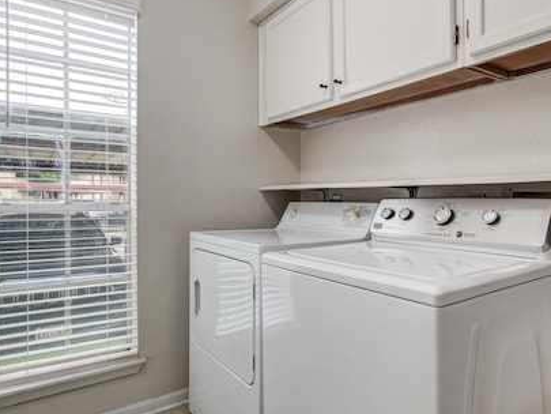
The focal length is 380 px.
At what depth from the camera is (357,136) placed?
83.9 inches

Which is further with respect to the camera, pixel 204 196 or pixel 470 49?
pixel 204 196

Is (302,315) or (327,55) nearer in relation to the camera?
(302,315)

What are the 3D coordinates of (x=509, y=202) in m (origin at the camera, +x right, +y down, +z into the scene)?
(0.81, -0.02, 1.25)

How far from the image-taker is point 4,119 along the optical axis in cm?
173

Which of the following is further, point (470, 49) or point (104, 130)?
point (104, 130)

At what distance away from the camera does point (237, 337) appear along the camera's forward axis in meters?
1.58

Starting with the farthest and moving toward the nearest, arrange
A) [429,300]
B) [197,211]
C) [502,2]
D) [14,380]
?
[197,211]
[14,380]
[502,2]
[429,300]

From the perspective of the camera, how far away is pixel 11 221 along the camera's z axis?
1754 millimetres

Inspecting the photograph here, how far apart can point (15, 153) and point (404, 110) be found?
1.82 meters

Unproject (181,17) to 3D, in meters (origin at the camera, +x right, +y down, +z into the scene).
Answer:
(-0.52, -1.08, 2.15)

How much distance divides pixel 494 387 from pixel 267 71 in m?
2.01

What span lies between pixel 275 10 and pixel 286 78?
44 centimetres

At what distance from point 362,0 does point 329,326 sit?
4.50 ft

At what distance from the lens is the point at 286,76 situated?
2148 millimetres

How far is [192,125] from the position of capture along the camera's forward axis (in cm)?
220

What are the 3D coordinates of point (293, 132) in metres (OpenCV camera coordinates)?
(0.13, -0.51, 2.58)

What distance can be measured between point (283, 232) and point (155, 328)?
859 mm

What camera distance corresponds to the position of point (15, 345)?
1.77 m

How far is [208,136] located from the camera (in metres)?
2.25

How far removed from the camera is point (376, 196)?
206 cm

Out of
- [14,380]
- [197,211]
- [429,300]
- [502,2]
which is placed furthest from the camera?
[197,211]

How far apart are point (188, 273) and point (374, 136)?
129 cm
